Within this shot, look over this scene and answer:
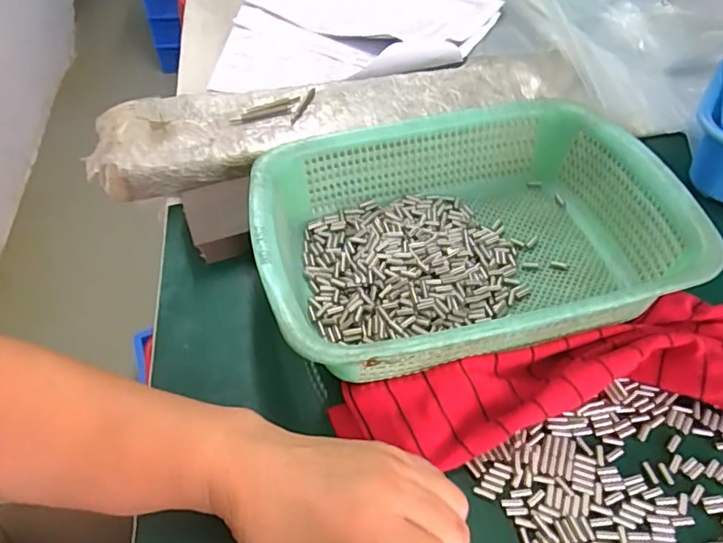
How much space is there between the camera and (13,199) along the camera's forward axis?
150.6 cm

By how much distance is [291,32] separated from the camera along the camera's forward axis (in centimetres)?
71.9

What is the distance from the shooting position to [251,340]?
406 millimetres

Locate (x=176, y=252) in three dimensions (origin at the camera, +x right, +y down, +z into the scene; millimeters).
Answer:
(-155, -16, 459)

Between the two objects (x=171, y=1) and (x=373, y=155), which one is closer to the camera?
(x=373, y=155)

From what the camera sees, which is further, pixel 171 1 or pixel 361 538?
pixel 171 1

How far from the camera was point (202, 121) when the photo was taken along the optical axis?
52.1 cm

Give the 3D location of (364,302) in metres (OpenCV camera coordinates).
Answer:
(0.002, 0.022, 0.403)

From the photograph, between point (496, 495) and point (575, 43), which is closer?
point (496, 495)

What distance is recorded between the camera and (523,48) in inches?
27.78

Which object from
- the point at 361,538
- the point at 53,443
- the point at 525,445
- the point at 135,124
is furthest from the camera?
the point at 135,124

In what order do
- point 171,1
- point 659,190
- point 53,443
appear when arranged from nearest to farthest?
1. point 53,443
2. point 659,190
3. point 171,1

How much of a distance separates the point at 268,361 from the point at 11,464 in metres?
0.16

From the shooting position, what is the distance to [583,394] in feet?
1.16

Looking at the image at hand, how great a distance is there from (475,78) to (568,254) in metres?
0.24

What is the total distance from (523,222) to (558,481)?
8.69 inches

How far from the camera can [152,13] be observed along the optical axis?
185.0 cm

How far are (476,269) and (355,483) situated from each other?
0.22m

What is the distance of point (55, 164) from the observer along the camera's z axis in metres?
1.81

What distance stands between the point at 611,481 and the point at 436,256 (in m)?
0.20

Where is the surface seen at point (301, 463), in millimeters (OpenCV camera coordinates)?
(-31, 97, 280)

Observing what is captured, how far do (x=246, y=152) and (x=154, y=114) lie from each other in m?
0.10

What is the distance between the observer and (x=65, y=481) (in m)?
0.31
